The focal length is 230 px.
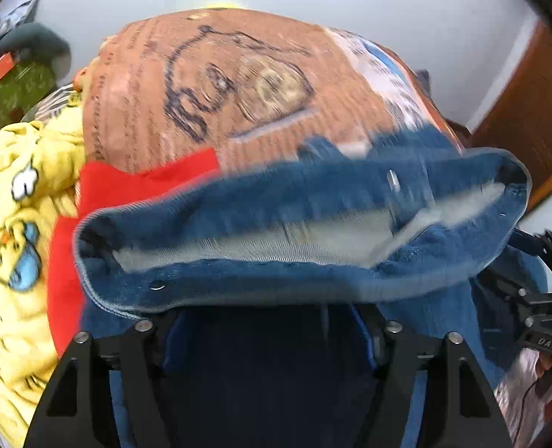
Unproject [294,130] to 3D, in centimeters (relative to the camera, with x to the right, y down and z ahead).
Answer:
(2.3, -11.4, 26.8)

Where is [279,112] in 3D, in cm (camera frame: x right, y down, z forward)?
(0.6, -15.1, 28.7)

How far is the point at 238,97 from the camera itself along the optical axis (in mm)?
268

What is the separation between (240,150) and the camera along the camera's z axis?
273mm

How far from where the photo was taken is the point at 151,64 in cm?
20.1

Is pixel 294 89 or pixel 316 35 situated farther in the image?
pixel 316 35

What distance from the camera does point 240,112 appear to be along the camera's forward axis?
274 mm

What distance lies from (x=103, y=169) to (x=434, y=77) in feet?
5.80

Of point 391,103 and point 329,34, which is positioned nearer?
point 391,103

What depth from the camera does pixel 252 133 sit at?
0.28m

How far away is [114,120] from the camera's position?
0.644ft

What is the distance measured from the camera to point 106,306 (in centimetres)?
9.2

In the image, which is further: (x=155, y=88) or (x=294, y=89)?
(x=294, y=89)

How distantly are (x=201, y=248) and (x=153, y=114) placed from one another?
189 mm

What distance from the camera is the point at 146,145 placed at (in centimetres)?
22.4

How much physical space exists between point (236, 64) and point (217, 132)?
0.352 ft

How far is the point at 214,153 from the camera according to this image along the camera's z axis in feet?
0.85

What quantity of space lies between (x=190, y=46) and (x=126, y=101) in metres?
0.12

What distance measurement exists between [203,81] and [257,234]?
0.734 ft

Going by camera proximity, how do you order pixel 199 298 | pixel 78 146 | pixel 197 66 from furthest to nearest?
pixel 197 66, pixel 78 146, pixel 199 298

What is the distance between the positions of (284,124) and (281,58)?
139mm

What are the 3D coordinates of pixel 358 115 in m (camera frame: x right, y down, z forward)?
(0.107, -0.139, 0.261)

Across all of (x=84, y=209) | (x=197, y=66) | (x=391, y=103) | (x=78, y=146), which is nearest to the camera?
(x=84, y=209)
